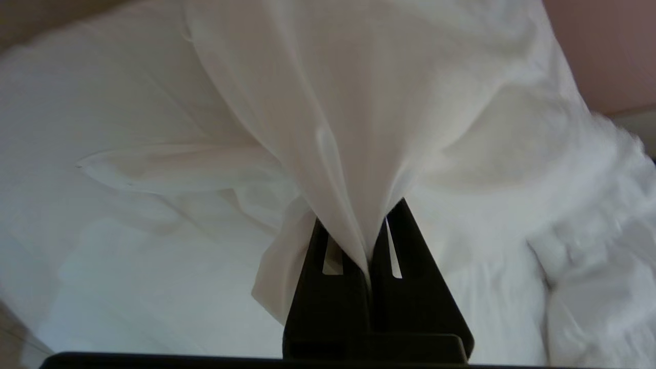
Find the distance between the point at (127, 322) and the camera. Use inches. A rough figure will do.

Approximately 12 in.

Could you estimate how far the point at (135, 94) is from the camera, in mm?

Maybe 296 mm.

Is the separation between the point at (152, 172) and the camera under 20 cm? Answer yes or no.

No

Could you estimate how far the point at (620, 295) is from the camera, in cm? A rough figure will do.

Its depth is about 72 cm.

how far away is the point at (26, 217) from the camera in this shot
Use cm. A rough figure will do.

I'd estimate 25 cm.

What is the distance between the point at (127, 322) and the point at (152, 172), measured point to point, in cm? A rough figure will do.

I get 14 cm.

